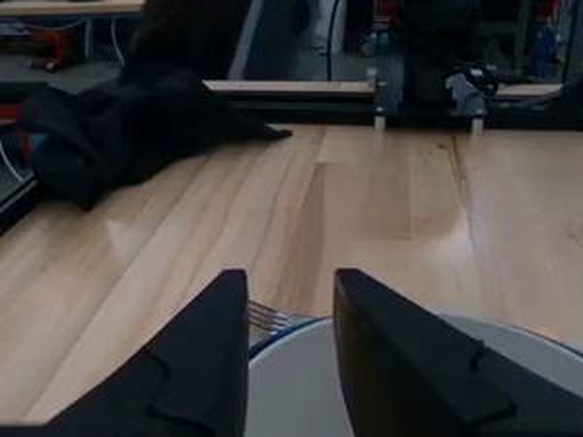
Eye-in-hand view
### how about the surface at (376, 237), is it farther than 130cm from the camera
Answer yes or no.
no

### what is distance of the surface at (100, 10) to the camera
Report lengths in cm. Number only.
227.5

### Tell me: the surface at (409, 24) or the surface at (566, 212), which is nearer the camera?
surface at (566, 212)

### Please report how much more distance separates the camera from the surface at (494, 230) than from the surface at (105, 354). Report lengths in cm. Number only.
14.0

### What's the z-distance of the surface at (329, 111) from the camera (cm)? Number only.
79.5

